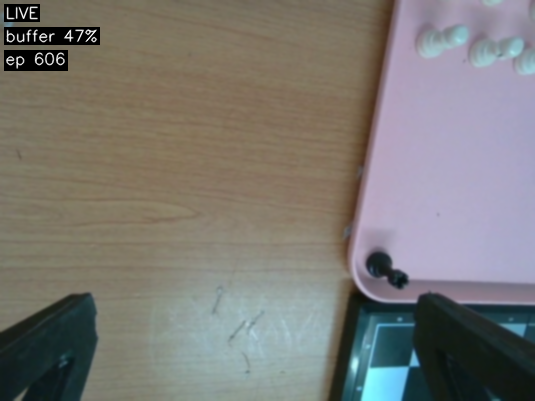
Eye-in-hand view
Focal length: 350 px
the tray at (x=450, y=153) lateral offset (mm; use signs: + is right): 130
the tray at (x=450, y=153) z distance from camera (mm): 228
